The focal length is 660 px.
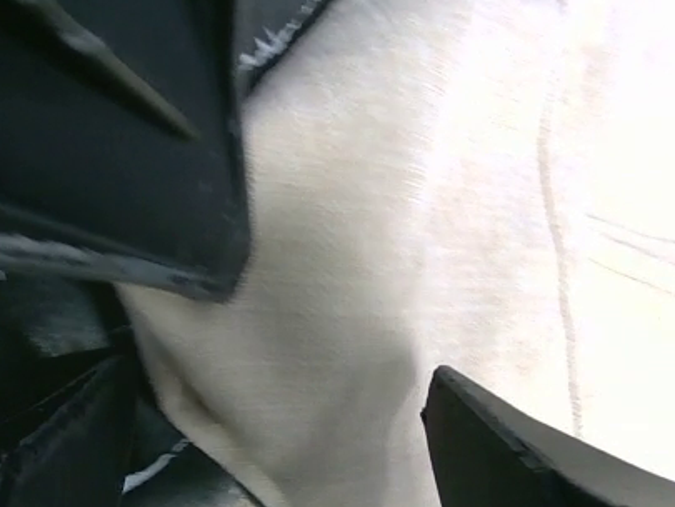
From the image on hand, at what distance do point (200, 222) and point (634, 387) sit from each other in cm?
17.2

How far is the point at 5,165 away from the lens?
0.066m

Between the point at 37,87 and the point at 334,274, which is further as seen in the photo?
the point at 334,274

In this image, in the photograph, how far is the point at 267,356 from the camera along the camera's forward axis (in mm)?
148

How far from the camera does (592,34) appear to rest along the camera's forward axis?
23.3 centimetres

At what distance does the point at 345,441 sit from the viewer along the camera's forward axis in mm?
154

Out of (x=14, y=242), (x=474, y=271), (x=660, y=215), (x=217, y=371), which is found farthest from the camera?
(x=660, y=215)

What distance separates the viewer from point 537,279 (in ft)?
0.634

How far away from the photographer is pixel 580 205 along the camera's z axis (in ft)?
0.706

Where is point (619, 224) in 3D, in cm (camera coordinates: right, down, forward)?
(9.4, -0.9, 22.8)

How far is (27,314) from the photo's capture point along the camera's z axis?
139 millimetres

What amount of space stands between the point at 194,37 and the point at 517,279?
0.128 meters

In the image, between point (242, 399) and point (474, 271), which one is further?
point (474, 271)

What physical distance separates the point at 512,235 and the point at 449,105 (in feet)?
0.135

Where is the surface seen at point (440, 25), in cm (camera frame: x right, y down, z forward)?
(2.7, -6.0, 17.9)

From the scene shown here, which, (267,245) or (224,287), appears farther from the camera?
(267,245)

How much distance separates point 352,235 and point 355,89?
0.037 meters

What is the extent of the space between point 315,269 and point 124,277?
0.227 ft

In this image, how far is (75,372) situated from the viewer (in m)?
0.143

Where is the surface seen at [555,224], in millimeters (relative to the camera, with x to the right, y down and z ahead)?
(65, -8, 204)

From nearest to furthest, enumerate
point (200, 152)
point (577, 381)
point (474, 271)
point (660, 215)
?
point (200, 152) → point (474, 271) → point (577, 381) → point (660, 215)

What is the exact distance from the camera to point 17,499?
80 millimetres
